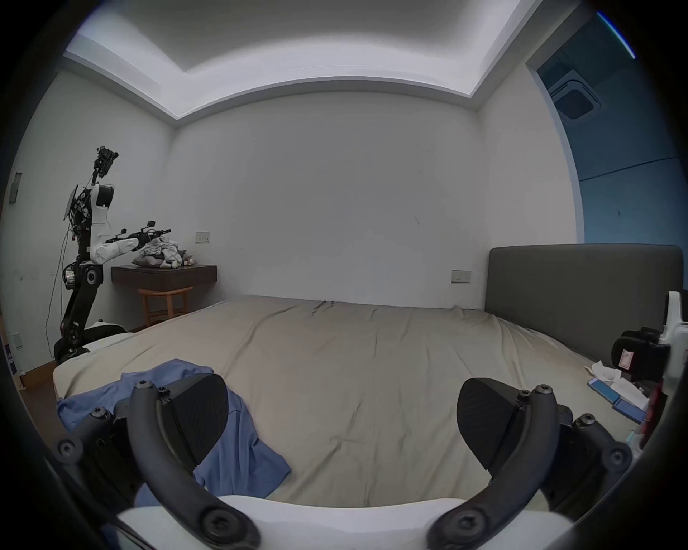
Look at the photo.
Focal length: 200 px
Q: Can you tell if the spot at (408, 283) is more than 1 m away from the camera? Return a boolean.
A: True
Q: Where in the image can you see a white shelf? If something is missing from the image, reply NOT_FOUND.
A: NOT_FOUND
Q: I'm wondering how far the spot at (305, 413) is from the spot at (475, 125). Give it in m.
A: 2.33
Q: Locate a shelf with one point. If something is missing from the image, reply NOT_FOUND.
A: (163, 275)
